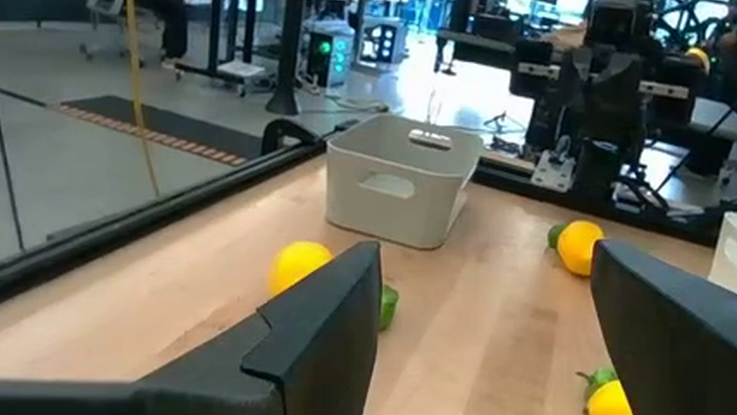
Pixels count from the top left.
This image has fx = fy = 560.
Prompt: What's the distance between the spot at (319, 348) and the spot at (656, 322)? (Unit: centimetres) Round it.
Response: 5 centimetres

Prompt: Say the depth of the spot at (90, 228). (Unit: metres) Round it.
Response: 0.47 metres

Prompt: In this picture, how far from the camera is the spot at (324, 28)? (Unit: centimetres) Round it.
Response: 452 centimetres

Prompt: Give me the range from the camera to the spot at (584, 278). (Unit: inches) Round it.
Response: 21 inches

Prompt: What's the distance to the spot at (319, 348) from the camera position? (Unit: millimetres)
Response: 72 millimetres

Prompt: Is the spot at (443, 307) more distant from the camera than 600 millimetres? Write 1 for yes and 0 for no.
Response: 0

